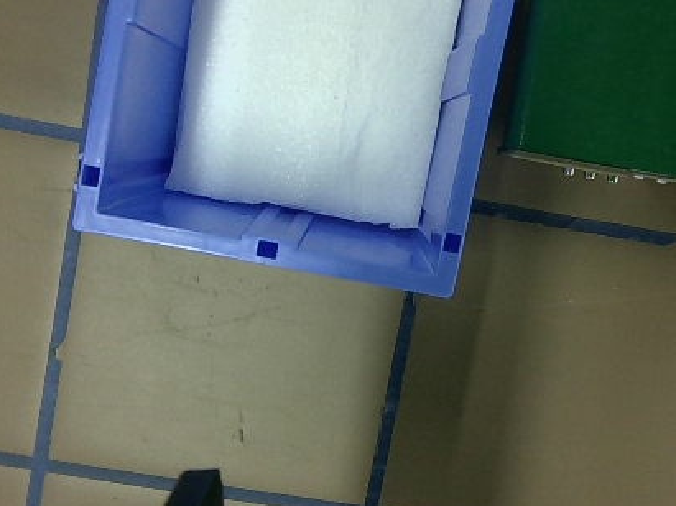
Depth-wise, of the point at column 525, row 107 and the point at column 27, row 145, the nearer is the point at column 525, row 107.
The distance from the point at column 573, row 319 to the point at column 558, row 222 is 73 millimetres.
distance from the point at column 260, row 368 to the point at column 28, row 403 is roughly 165 millimetres
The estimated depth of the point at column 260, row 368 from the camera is 557 millimetres.
